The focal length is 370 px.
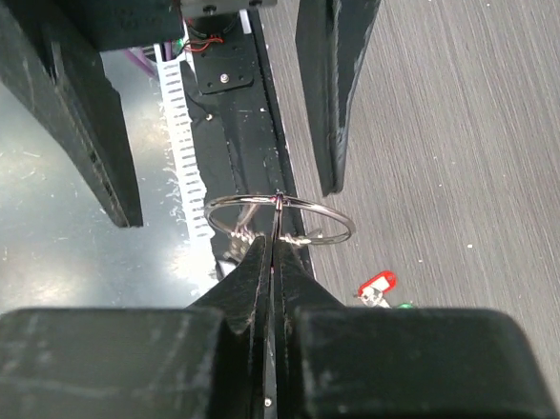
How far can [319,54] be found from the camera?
128 millimetres

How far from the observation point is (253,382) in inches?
2.44

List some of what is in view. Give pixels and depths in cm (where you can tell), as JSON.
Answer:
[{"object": "red key", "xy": [376, 285], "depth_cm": 44.2}, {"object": "table", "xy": [468, 117], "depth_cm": 45.3}, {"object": "ring", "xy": [280, 198]}]

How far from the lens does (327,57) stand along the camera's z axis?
0.12m

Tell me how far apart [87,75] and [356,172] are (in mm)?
364

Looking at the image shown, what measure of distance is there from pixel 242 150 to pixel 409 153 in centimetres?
20.4

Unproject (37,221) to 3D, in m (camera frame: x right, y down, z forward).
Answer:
(-0.304, 0.015, 0.463)

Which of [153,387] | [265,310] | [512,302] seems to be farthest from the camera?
[512,302]

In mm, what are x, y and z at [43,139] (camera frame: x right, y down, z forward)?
(-302, -89, 470)

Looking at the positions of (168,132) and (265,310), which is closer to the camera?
(265,310)

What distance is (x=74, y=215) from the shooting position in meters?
0.46

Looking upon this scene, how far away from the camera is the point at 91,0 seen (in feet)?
0.40

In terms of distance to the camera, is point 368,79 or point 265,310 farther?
point 368,79

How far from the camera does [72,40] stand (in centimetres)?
12.1

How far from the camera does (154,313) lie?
0.113ft

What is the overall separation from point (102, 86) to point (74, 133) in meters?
0.03

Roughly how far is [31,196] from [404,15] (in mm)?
523

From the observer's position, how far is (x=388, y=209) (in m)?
0.45
